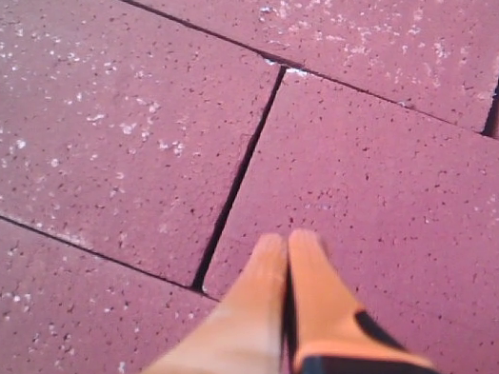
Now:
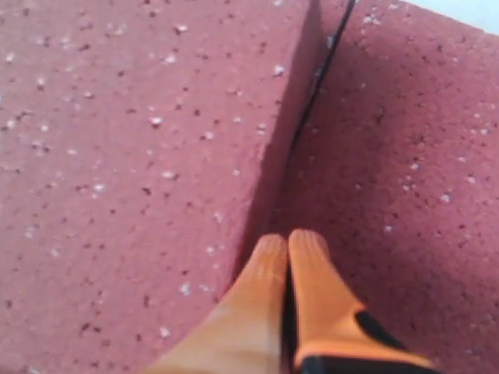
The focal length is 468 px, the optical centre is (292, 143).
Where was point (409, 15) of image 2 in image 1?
out of view
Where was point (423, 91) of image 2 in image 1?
out of view
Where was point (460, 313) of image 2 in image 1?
out of view
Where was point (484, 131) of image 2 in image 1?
out of view
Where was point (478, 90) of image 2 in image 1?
out of view
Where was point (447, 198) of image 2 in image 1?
out of view
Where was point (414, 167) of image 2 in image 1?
out of view
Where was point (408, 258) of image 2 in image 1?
out of view
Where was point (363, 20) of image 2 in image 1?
out of view
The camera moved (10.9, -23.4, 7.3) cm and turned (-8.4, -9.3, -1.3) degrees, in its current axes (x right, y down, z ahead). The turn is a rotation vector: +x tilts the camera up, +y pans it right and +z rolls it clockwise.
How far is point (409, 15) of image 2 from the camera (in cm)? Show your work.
In image 1: out of view, so can't triangulate
Depth ≈ 16.9 cm
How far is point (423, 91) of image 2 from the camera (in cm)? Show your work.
In image 1: out of view, so can't triangulate
Depth ≈ 16.5 cm
